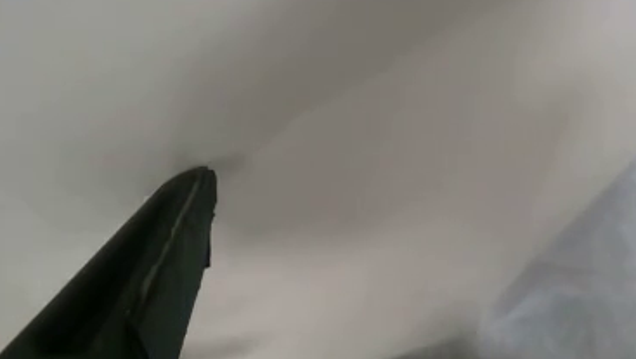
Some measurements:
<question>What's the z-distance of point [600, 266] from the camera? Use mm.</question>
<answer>Around 608 millimeters.</answer>
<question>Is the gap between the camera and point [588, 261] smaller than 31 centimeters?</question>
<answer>nope</answer>
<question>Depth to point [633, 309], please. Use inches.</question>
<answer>That's 23.1 inches.</answer>
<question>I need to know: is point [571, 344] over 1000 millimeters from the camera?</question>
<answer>nope</answer>
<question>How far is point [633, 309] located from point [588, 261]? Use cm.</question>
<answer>Roughly 7.1 centimeters.</answer>
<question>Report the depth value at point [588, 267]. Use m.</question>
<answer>Depth: 0.614 meters.</answer>
